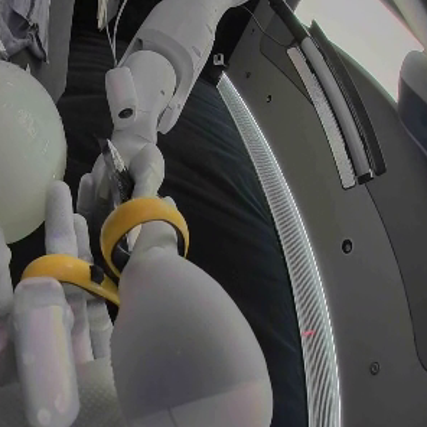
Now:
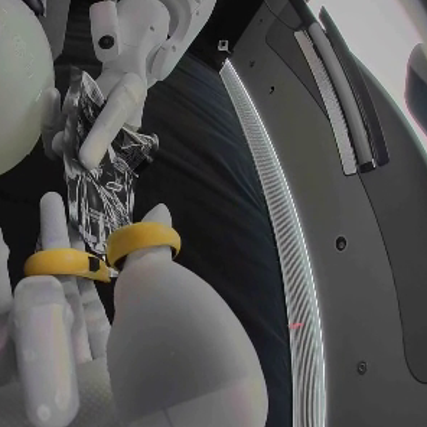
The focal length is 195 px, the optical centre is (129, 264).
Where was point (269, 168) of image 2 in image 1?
[271, 177]
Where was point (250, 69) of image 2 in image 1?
[246, 81]
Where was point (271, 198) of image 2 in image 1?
[276, 207]
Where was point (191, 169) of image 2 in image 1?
[195, 189]
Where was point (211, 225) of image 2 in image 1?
[218, 243]
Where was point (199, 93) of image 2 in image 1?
[199, 110]
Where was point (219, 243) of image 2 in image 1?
[227, 260]
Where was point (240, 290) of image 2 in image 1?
[249, 305]
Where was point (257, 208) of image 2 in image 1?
[262, 220]
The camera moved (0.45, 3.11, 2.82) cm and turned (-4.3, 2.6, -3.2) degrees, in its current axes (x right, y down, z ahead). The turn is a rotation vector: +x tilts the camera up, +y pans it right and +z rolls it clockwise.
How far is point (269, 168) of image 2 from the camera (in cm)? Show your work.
In image 1: (271, 177)
Lens distortion: too large to triangulate
Depth by eye ≈ 144.2 cm
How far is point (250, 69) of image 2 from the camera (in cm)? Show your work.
In image 1: (246, 81)
Lens distortion: too large to triangulate
Depth by eye ≈ 158.0 cm
